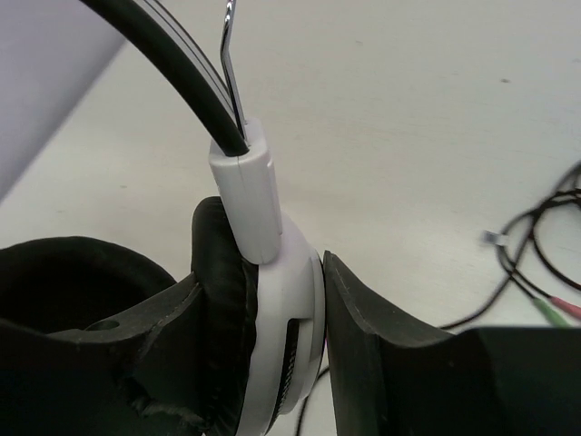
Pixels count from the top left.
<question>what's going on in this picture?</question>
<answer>a dark gripper is holding a black and white headset by one of its ear cups over a pale surface, with some black cable lying off to the right.</answer>
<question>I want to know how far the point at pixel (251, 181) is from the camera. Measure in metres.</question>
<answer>0.101</answer>
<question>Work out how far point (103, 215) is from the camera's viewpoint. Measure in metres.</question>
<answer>0.526</answer>
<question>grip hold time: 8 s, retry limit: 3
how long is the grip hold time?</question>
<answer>the grip hold time is 8 s.</answer>
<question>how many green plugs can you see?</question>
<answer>there's one green plug.</answer>
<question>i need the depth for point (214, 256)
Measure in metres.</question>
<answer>0.114</answer>
